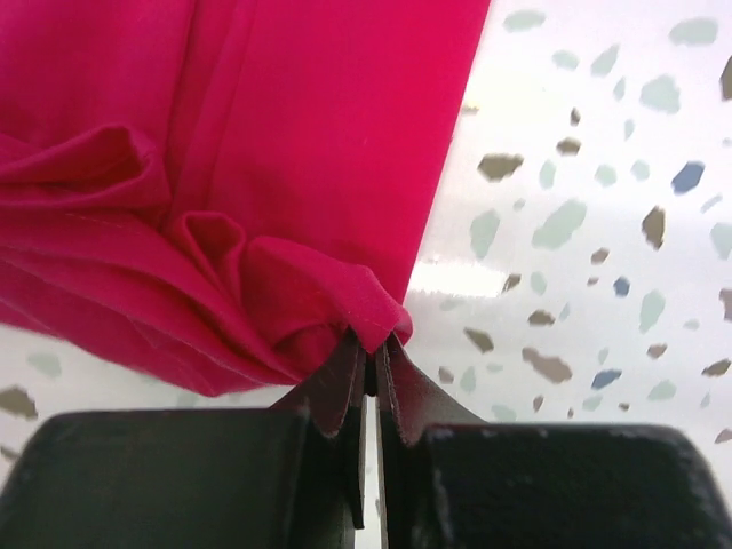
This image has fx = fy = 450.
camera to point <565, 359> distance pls Approximately 22.4 centimetres.
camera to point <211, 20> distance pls Approximately 16.6 centimetres.
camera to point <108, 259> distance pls Approximately 15.3 centimetres.
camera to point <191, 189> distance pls Approximately 17.6 centimetres.
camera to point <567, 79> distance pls Approximately 18.6 centimetres.
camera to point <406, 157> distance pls Approximately 18.4 centimetres.
